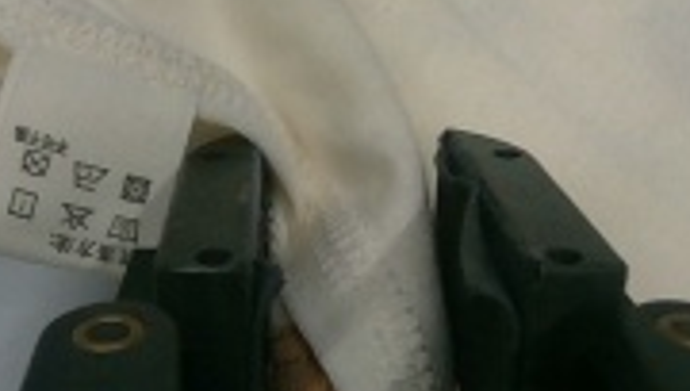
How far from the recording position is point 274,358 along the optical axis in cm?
8.3

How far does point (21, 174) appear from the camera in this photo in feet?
0.275

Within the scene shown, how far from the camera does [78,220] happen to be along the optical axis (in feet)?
0.282

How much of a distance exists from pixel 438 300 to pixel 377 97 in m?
0.024

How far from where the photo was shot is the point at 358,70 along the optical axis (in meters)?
0.096

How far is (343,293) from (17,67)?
0.040 m

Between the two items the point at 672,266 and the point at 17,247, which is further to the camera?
the point at 672,266

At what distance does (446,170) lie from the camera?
9.5cm

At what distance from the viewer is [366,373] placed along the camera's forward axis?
8.2 centimetres

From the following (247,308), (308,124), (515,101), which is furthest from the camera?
(515,101)

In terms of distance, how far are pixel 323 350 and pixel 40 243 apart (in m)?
0.032

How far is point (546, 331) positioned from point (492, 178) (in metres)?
0.021

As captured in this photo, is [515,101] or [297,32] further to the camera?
[515,101]

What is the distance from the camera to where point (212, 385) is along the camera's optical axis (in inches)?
2.82

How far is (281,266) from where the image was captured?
3.44 inches

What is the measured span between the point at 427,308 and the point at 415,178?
0.051 ft

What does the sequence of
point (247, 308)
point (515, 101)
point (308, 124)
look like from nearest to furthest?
point (247, 308)
point (308, 124)
point (515, 101)

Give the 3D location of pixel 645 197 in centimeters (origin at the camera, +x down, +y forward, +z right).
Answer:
(0.0, 11.9, 4.2)

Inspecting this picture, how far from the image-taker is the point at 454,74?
0.395ft

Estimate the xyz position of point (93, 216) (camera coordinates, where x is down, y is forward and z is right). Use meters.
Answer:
(0.002, 0.086, -0.027)

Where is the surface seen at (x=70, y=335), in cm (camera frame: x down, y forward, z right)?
(1.1, 6.7, -2.2)

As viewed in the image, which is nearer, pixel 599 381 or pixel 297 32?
pixel 599 381

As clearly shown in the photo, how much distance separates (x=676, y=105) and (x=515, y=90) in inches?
1.01
